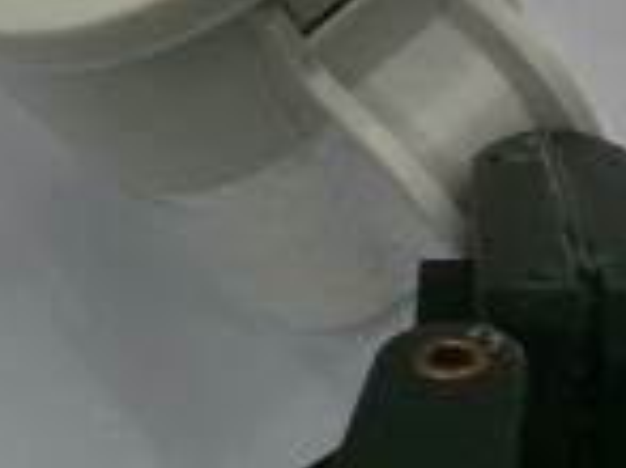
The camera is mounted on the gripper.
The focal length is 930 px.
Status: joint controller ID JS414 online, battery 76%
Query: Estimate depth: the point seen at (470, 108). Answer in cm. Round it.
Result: approx. 9 cm
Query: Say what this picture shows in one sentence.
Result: A close-up shows a rounded off-white plastic object on a pale surface, with dark gripper parts at the lower right.
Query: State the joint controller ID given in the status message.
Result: JS414
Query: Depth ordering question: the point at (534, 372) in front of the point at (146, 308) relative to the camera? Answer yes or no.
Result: yes
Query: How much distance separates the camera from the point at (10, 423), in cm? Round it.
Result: approx. 20 cm
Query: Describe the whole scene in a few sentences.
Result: An off-white plastic object with curved sides and a raised rim extends across the top of the view, over a plain pale grey surface. Dark gripper parts fill the lower right, one of them with a brass-coloured ring set into it. The image is rather blurry.
